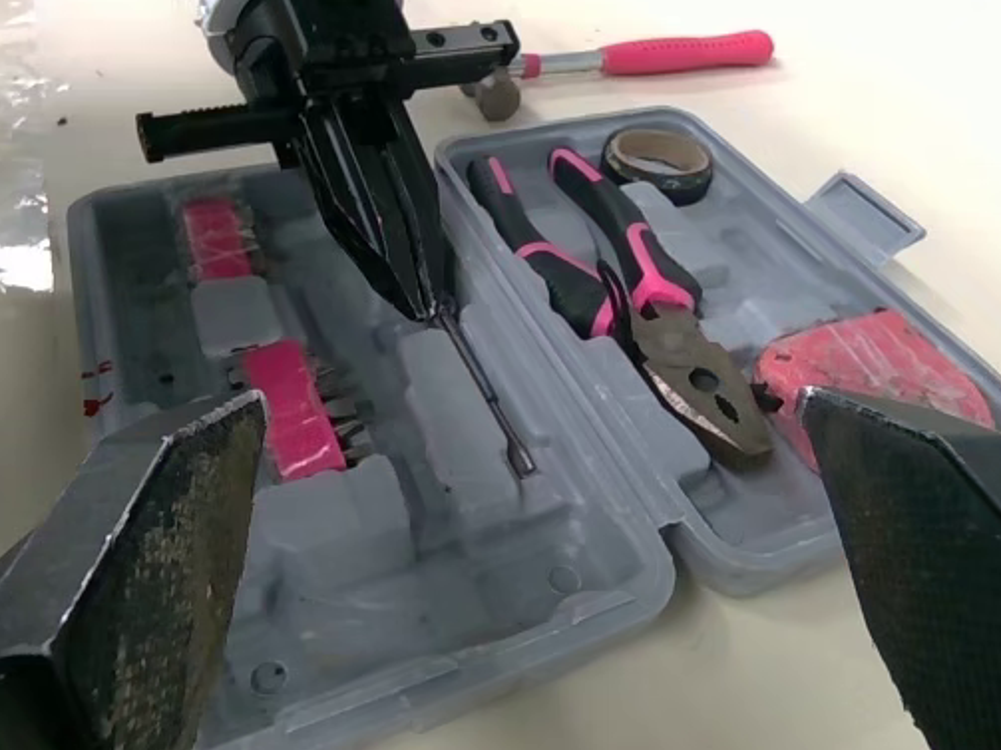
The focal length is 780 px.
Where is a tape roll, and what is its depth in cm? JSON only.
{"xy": [659, 158], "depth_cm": 29.9}
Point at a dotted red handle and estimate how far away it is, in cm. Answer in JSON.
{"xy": [671, 54], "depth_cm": 37.8}
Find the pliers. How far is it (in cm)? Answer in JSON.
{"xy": [689, 373], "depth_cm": 22.0}
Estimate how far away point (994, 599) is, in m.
0.065
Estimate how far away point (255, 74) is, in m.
0.238
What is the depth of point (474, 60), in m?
0.248
